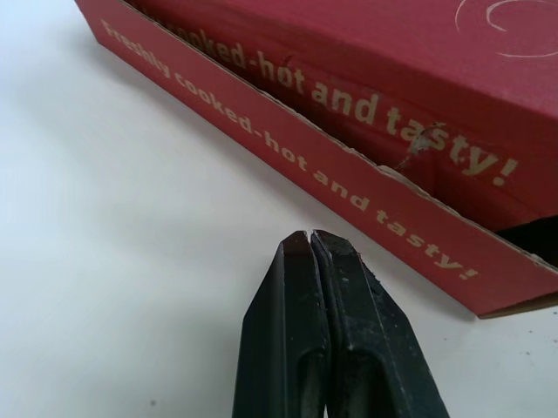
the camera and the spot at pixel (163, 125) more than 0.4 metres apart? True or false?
False.
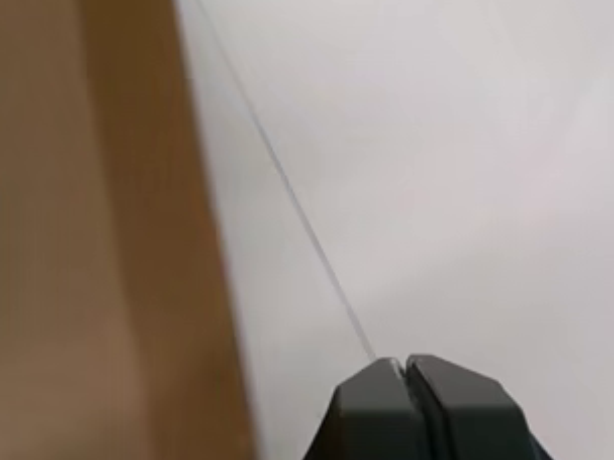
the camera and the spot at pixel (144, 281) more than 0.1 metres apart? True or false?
True.
